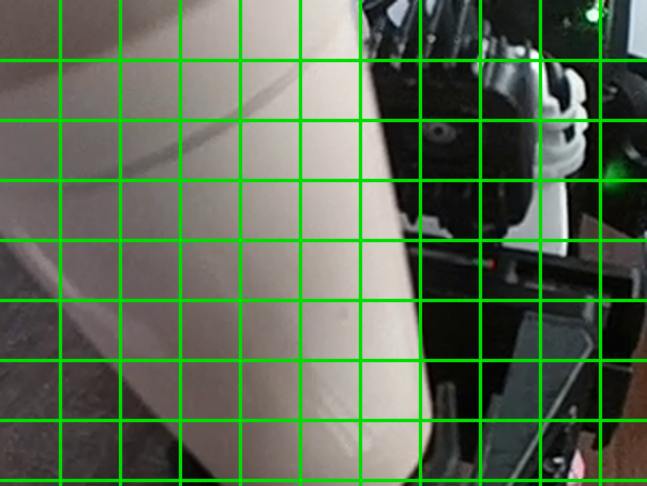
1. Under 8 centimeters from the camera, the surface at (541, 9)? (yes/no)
no
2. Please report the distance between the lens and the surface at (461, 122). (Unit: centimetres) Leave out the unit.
13.9
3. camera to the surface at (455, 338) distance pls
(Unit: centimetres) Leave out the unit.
18.9
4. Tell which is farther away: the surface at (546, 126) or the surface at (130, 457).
surface at (130, 457)
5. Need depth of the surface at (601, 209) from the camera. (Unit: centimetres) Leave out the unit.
28.5
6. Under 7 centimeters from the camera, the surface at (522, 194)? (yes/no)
no
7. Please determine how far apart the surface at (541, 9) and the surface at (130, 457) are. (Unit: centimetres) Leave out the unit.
32.6
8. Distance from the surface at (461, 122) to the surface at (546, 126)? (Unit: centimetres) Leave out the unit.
3.3
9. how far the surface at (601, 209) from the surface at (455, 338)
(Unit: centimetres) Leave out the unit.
13.2
